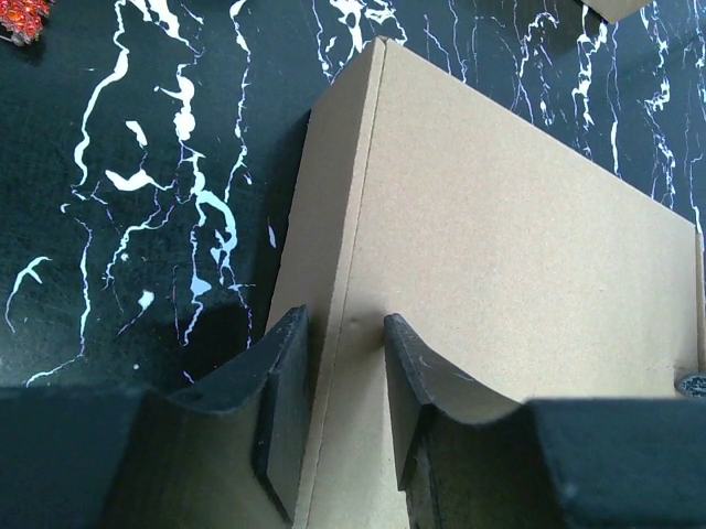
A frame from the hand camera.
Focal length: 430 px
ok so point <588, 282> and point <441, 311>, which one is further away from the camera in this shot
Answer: point <588, 282>
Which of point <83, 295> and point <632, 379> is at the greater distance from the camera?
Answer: point <632, 379>
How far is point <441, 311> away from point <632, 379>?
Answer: 136 mm
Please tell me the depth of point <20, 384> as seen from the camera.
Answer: 146 mm
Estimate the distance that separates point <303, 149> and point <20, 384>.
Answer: 147 mm
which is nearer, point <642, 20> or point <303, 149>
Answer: point <303, 149>
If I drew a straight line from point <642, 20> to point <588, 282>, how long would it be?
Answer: 356 mm
